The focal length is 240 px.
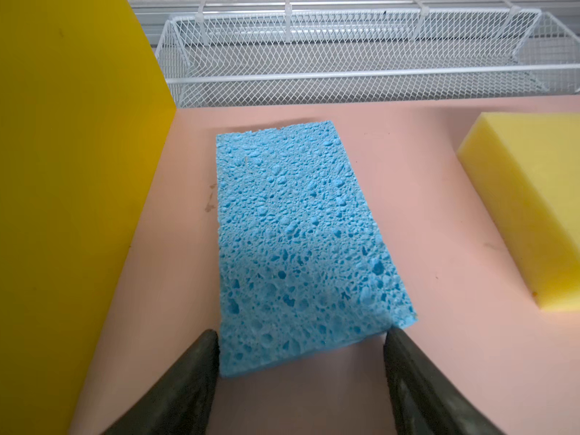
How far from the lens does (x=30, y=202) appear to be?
0.080 m

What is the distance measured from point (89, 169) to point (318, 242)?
9.9 centimetres

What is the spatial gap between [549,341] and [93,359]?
0.185 m

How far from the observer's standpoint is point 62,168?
9.2cm

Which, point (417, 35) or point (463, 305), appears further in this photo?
point (417, 35)

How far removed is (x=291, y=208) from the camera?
0.121 meters

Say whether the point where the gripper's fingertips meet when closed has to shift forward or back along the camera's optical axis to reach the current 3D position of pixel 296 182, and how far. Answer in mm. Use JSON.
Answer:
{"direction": "forward", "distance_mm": 32}

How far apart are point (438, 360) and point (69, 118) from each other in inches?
6.63

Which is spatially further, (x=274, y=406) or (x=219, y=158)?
(x=219, y=158)

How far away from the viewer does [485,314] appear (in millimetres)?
105

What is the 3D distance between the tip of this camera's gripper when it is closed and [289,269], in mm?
28

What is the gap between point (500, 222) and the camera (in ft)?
0.406

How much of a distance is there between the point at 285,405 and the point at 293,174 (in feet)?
0.313

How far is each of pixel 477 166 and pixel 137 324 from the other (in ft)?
0.627

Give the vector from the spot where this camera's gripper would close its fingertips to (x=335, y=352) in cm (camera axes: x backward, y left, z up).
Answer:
(-0.3, -1.4, -0.4)

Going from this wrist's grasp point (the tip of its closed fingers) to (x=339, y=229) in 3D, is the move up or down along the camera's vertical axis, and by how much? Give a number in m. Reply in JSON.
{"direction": "up", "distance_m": 0.042}

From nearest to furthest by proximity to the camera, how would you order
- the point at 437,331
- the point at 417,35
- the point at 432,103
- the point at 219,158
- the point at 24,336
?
the point at 24,336, the point at 437,331, the point at 219,158, the point at 432,103, the point at 417,35

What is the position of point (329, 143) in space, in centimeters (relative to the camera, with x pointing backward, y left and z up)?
(-14.3, -2.4, 4.2)

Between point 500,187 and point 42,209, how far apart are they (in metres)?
0.197

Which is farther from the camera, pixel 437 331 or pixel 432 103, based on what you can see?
pixel 432 103

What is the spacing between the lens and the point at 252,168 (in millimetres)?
137

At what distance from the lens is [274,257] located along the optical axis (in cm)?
10.8

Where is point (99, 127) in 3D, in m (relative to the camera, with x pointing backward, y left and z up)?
(-0.109, 0.083, 0.037)

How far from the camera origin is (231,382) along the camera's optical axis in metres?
0.095

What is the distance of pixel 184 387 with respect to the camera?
0.241 ft

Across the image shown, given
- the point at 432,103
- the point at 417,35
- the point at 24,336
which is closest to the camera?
the point at 24,336

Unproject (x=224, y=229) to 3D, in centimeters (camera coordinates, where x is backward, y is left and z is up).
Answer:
(-11.7, 3.0, -0.5)
